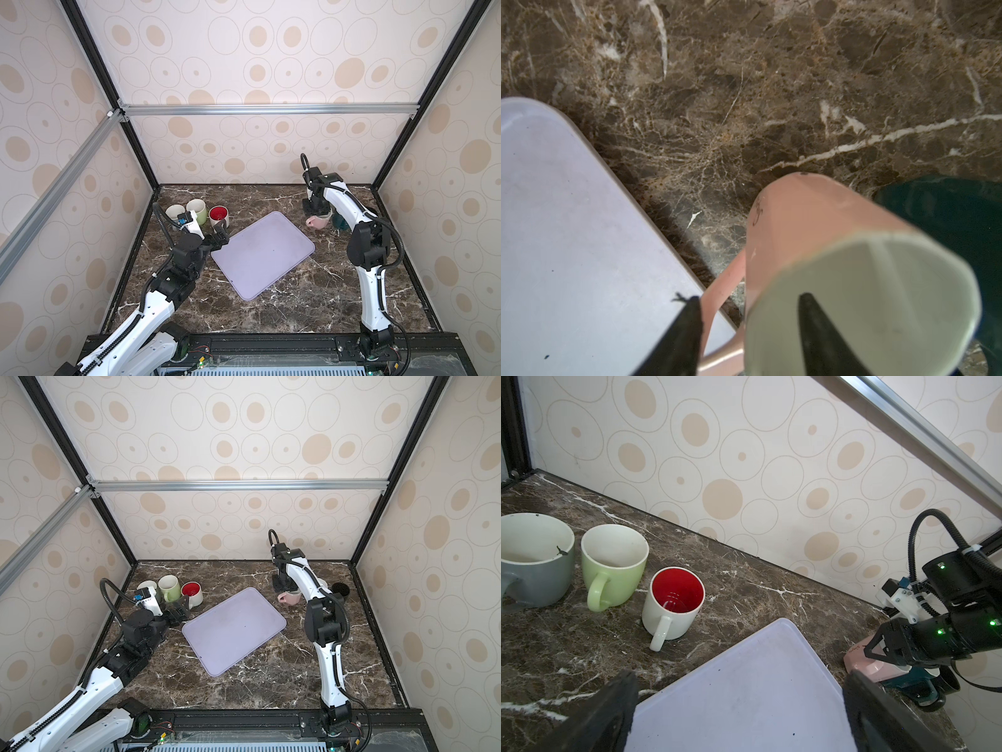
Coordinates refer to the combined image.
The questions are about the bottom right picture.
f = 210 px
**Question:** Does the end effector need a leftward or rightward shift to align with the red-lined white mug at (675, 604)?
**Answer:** Left.

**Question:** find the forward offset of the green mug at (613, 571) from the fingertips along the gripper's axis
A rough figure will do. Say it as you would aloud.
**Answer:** Eighteen centimetres.

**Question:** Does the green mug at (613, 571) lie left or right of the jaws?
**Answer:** Left.

